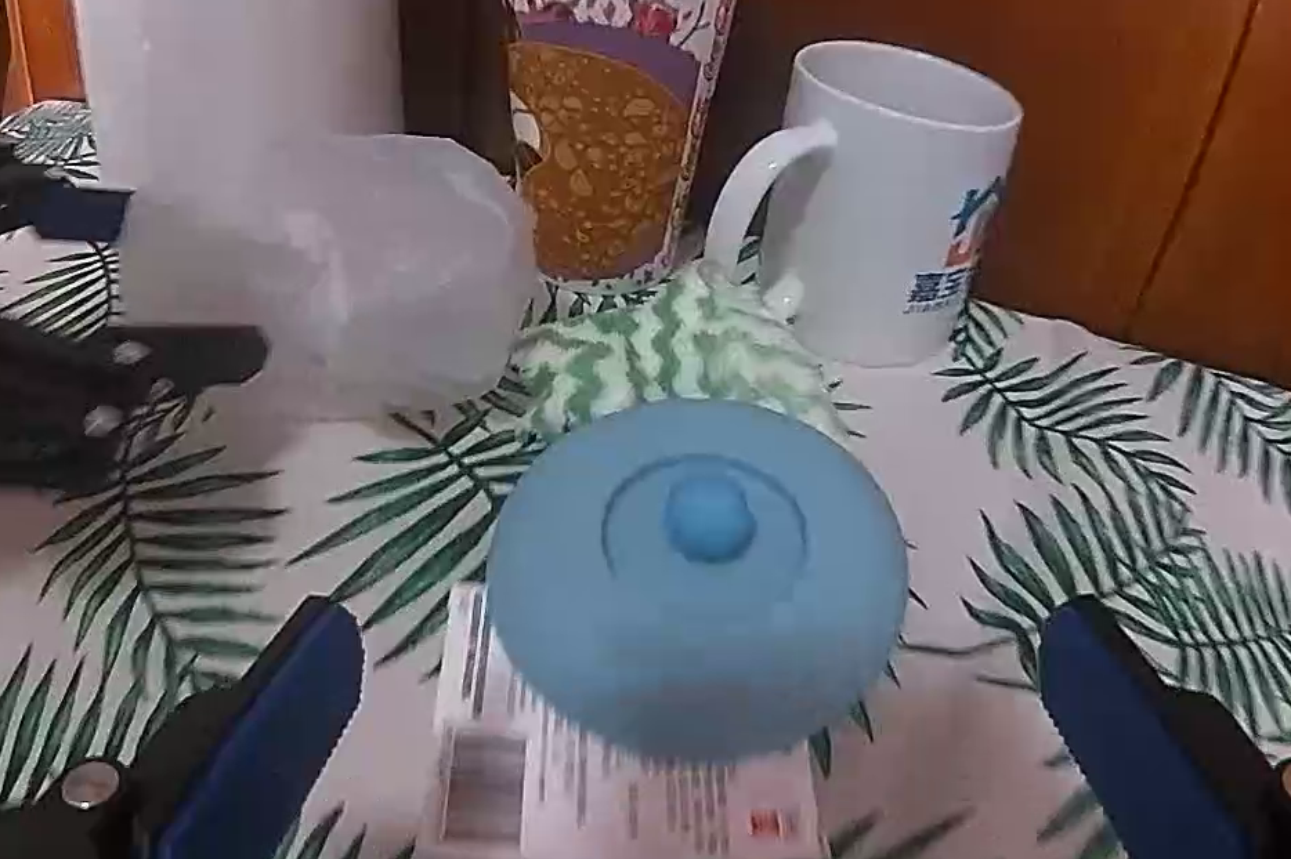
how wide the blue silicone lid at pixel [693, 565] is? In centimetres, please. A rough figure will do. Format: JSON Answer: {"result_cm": 9}
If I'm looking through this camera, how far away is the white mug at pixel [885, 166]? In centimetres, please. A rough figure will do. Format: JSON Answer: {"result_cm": 26}
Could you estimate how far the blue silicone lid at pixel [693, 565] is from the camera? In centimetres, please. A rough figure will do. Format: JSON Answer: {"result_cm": 18}
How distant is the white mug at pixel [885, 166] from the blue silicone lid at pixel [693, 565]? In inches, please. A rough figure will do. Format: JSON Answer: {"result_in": 6}
